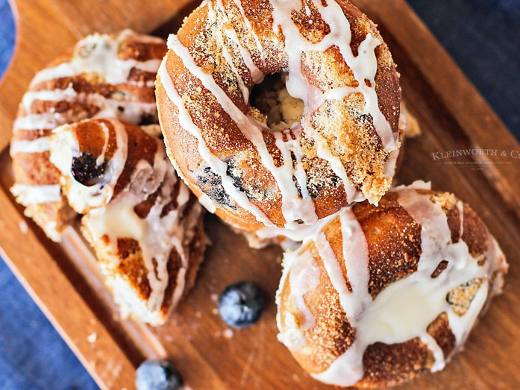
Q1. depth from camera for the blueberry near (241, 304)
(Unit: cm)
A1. Approx. 28.4 centimetres.

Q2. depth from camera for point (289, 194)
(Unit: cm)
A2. Approx. 23.0 centimetres.

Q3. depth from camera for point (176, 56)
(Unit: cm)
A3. Approx. 23.3 centimetres.

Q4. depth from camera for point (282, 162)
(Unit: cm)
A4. Approx. 22.9 centimetres.

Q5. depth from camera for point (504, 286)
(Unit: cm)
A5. Approx. 29.2 centimetres.

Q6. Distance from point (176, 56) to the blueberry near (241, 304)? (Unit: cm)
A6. Approx. 8.9 centimetres.

